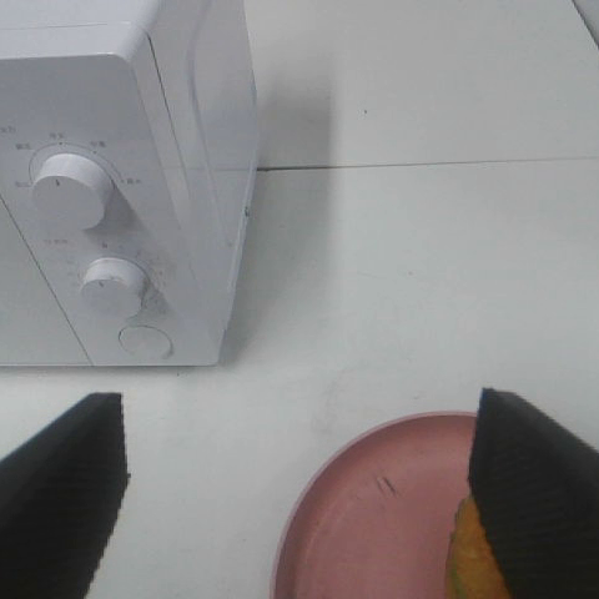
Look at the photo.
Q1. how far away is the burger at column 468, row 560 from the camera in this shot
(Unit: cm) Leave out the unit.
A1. 28.5

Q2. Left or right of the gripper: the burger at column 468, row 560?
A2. right

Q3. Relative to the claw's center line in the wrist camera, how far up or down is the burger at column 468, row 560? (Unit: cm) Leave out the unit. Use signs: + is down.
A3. +15.1

